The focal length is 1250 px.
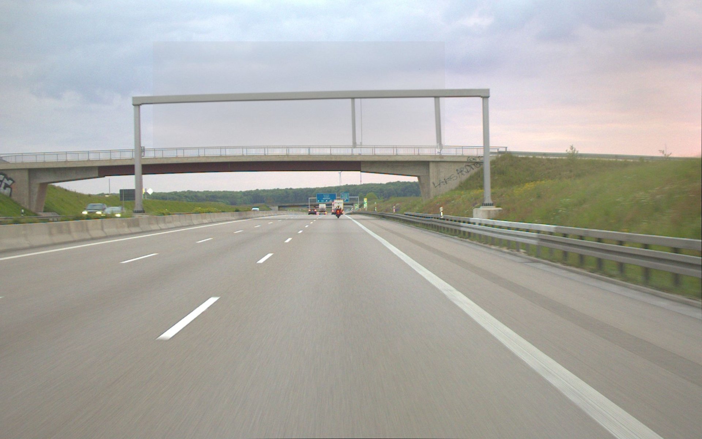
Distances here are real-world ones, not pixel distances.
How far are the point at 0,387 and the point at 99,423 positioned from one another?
6.62 ft

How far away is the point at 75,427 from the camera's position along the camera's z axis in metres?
8.55

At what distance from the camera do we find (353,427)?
340 inches

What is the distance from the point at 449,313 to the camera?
1748cm

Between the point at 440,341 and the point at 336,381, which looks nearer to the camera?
the point at 336,381

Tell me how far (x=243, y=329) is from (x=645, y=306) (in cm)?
676

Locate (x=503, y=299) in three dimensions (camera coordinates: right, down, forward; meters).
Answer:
(2.48, 1.33, 20.05)

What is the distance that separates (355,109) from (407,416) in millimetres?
64648

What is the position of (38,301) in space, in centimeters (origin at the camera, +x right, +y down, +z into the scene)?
(-483, 133, 1950)

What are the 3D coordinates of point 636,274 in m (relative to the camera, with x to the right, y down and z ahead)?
(5.67, 1.16, 24.67)

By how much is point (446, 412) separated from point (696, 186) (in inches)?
1267

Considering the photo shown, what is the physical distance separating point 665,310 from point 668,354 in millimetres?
5315

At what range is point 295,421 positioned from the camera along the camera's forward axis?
8777 millimetres

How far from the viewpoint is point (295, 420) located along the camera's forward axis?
8.83 m

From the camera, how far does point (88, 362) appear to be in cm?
1199

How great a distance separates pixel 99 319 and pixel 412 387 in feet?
23.3

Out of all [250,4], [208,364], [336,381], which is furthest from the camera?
[250,4]

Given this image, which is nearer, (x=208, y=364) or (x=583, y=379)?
(x=583, y=379)

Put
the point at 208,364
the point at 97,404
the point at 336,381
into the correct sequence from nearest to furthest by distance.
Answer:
the point at 97,404
the point at 336,381
the point at 208,364

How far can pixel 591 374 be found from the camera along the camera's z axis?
11.3 metres

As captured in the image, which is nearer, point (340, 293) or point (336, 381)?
point (336, 381)

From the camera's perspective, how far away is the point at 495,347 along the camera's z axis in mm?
13331

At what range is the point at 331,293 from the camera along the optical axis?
20.7 m
